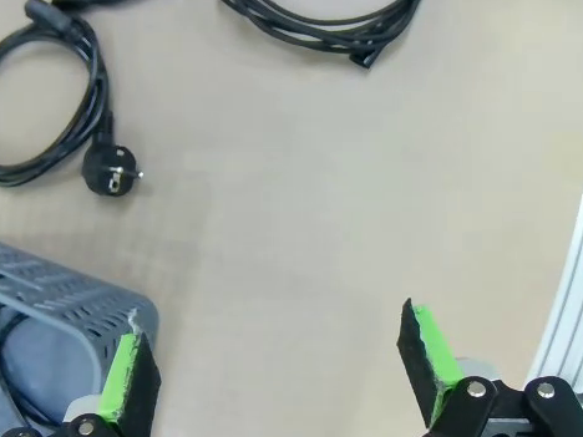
1. What is the depth value of the spot at 495,422 in m? A rough figure will do. Digits only.
0.09
2. What's the 3D distance the spot at 143,229 to the spot at 370,80 in m? A rough figure will do. Digits only.
0.21
3. Quick sanity check: the spot at 341,380 more than 0.14 metres out from the camera?
Yes
4. What is the depth value of the spot at 143,229 in m? A rough figure will do. Digits only.
0.33
5. Please give distance of the spot at 495,422 from the spot at 251,316. I need it in m. A rough figure will do. Digits only.
0.26
6. Tell me if the spot at 297,379 is beyond 0.16 metres from the camera.
Yes
7. How far are the spot at 341,380 and the spot at 297,379 from each other in m? A rough figure will do. Digits only.
0.03
8. At what distance from the camera does the spot at 370,80 appear in m? A rough figure will do. Digits only.
0.32
